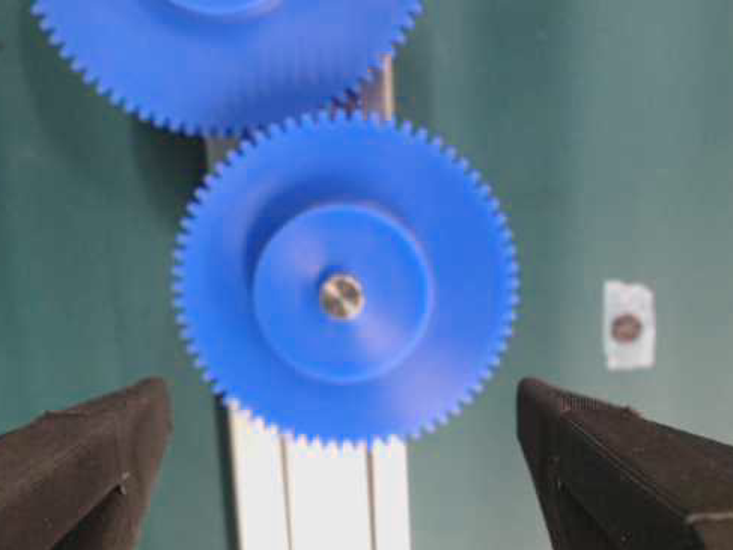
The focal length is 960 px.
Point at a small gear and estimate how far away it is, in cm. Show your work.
Position in the image: (348, 281)
Endpoints: (175, 278), (517, 278)
Span in pixels = 517 - 175 = 342 px
Real span ≈ 10.0 cm
Depth = focal length · real span / span in pixels = 960 · 10.0 / 342 = 28.1 cm
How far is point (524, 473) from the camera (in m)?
0.363
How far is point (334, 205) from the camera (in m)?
0.263
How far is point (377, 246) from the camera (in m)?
0.267
